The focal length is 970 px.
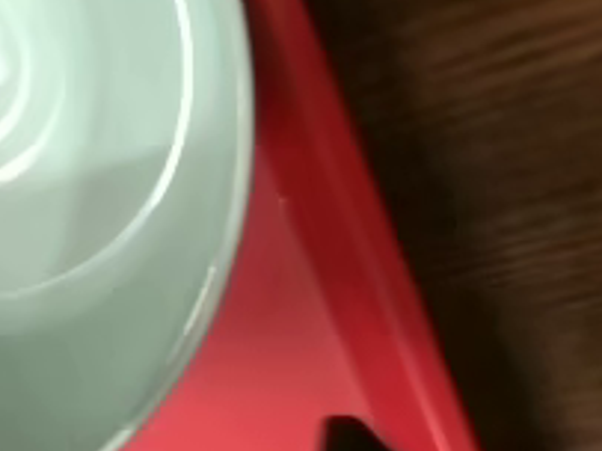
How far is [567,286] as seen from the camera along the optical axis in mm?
156

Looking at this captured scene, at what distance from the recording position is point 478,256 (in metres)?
0.156

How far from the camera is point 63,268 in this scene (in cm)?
16.1

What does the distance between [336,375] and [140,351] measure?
0.129 feet

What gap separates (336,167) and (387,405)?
43 mm

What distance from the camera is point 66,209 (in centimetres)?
15.8

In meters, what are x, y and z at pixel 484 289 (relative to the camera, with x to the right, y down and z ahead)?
(0.028, 0.009, 0.158)

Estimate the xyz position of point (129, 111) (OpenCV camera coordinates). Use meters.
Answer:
(-0.028, -0.018, 0.151)

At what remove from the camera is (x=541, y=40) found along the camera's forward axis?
0.478 feet

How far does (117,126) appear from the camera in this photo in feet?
0.499

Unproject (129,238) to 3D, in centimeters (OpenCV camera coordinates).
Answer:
(-2.8, 0.2, 15.6)

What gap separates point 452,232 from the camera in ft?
0.511

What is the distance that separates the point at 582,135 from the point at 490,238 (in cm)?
2.1

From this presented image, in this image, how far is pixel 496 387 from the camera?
16.2 cm

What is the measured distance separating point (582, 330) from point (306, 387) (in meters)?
0.043

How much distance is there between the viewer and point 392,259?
143 mm
